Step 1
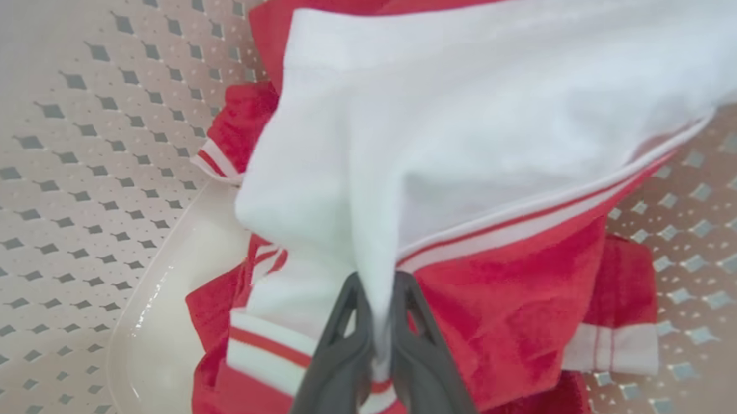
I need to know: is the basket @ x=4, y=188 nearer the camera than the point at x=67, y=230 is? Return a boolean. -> True
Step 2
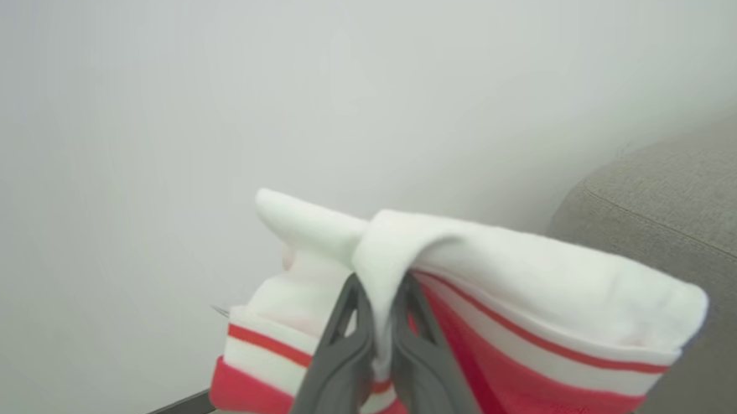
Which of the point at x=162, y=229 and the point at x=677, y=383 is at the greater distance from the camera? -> The point at x=162, y=229
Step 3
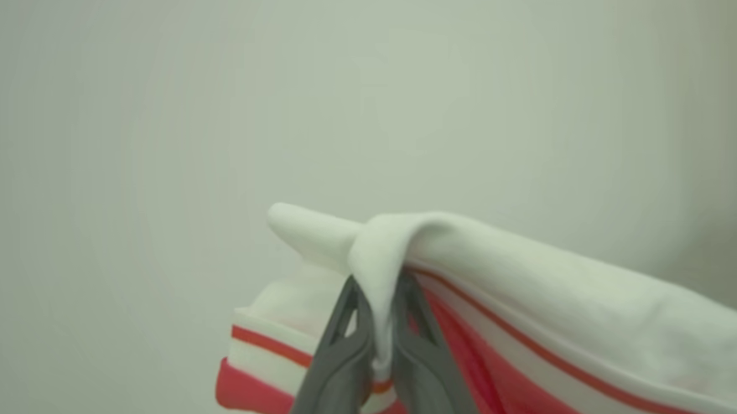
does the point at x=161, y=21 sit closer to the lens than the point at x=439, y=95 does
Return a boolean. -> True
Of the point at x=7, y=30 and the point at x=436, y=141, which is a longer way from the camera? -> The point at x=436, y=141
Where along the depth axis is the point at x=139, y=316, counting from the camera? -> 59.7 centimeters
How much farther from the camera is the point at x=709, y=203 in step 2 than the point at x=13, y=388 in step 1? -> 19.6 centimeters
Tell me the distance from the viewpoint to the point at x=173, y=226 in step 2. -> 56.8 centimeters
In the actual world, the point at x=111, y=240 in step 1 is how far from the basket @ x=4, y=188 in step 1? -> 6.3 centimeters
